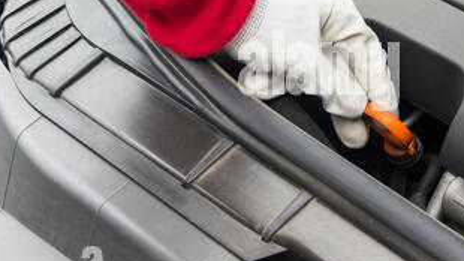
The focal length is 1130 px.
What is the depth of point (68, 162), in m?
0.97
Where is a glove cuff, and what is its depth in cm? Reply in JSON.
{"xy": [252, 17], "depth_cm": 99.3}
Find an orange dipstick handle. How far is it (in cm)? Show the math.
Position in the image: (391, 131)
Edge pixels: (367, 105), (413, 155)
Span in the image = √((413 - 367)² + (155 - 105)²) = 68 px
Actual span ≈ 6.1 cm
Depth = focal length · actual span / span in the image = 1130 · 6.1 / 68 = 101.4 cm
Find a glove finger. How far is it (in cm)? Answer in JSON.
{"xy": [359, 48], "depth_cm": 102.7}
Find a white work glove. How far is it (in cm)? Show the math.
Position in the image: (313, 51)
Edge pixels: (256, 0), (395, 111)
Span in the image = √((395 - 256)² + (111 - 0)²) = 178 px
Actual span ≈ 15.9 cm
Depth = focal length · actual span / span in the image = 1130 · 15.9 / 178 = 100.9 cm
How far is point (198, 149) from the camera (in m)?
0.97
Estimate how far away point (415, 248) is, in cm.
91.6
